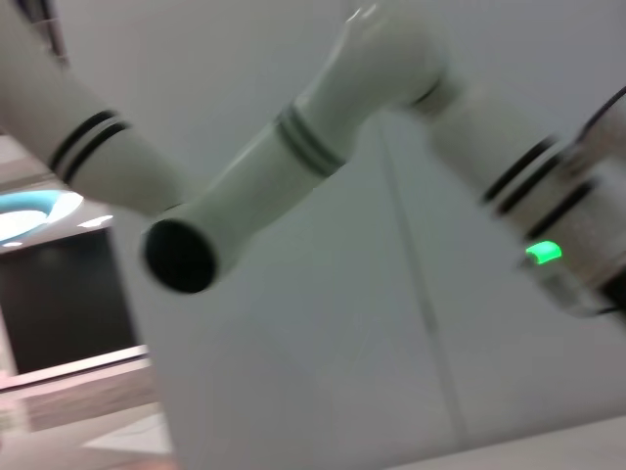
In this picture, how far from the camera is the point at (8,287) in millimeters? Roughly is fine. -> roughly 4181 millimetres
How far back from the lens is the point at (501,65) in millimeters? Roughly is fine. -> roughly 837 millimetres
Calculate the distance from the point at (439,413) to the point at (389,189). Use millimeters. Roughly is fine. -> roughly 311 millimetres
